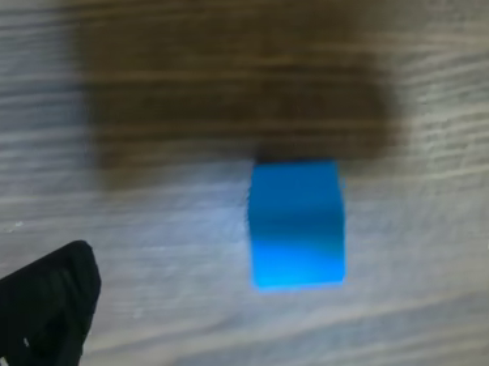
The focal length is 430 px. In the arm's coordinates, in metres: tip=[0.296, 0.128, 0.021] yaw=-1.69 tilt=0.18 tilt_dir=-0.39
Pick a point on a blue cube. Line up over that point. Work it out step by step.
Blue cube: at (297, 221)
Going straight down, the gripper lands at: (298, 234)
Gap right in the picture ~ 0.000 m
Gap up in the picture ~ 0.004 m
Picture right, in the arm's axes = (cos(yaw), sin(yaw)) = (cos(-1.69), sin(-1.69)) = (-0.119, -0.993)
Picture up, in the arm's axes = (-sin(yaw), cos(yaw)) = (0.993, -0.119)
Move = gap right * picture right + gap up * picture up = 0.000 * (-0.119, -0.993) + 0.004 * (0.993, -0.119) = (0.004, 0.000) m
Target = tip + move = (0.296, 0.128) + (0.004, 0.000) = (0.300, 0.128) m
Length of the move = sqrt(0.004**2 + 0.000**2) = 0.004 m
Lined up already (within 0.02 m)? 0.004 < 0.02, so yes
